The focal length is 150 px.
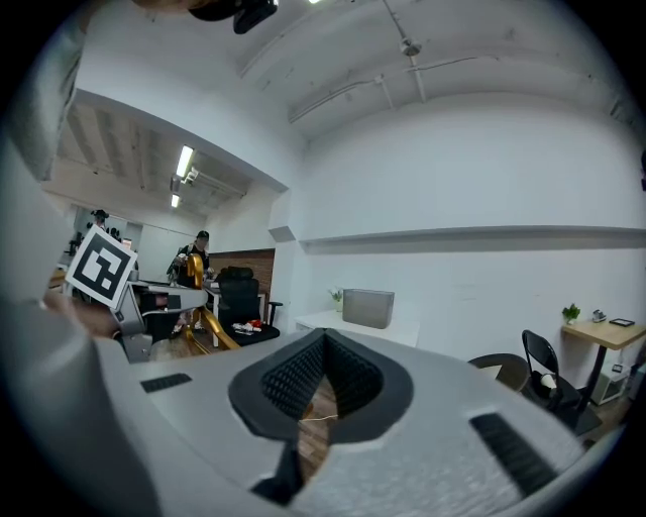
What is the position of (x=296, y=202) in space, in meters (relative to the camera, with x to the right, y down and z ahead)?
(-0.352, -0.646, 1.836)

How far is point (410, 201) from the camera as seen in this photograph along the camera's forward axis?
1.12 m

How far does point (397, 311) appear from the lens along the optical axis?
1.18 metres

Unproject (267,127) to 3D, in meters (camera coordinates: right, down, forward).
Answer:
(-0.717, -1.609, 1.546)

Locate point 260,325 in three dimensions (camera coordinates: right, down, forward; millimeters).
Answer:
(-696, 789, 1511)

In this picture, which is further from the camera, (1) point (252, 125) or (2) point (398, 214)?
(1) point (252, 125)

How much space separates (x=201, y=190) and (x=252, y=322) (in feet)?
15.40

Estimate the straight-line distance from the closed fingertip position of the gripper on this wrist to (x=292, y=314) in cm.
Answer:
171.8

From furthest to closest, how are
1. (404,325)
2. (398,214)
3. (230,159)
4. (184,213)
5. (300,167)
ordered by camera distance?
(184,213), (300,167), (230,159), (398,214), (404,325)

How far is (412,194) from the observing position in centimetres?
112.0

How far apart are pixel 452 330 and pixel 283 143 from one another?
2721mm

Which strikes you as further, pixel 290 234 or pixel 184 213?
pixel 184 213

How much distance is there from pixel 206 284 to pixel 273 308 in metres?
1.24

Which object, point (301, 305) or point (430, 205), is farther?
point (301, 305)

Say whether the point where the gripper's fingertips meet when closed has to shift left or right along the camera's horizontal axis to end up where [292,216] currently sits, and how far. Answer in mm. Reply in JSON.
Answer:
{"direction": "left", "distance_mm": 376}

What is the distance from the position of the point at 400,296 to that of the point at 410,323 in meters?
0.24

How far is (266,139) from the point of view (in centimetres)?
155.7

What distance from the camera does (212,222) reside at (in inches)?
200.86

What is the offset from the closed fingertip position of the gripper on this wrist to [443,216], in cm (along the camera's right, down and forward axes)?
(89.7, -33.1, 84.2)

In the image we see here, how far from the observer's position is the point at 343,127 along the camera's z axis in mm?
1775

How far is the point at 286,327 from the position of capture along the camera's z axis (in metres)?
1.62

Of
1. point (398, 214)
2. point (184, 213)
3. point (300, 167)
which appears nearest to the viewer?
point (398, 214)

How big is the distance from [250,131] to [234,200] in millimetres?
3081

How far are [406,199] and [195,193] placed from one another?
584.6 cm

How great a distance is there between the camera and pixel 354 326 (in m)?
0.97

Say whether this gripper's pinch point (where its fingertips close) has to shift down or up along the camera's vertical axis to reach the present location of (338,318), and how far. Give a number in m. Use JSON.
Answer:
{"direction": "down", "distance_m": 0.466}

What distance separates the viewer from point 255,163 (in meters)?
1.46
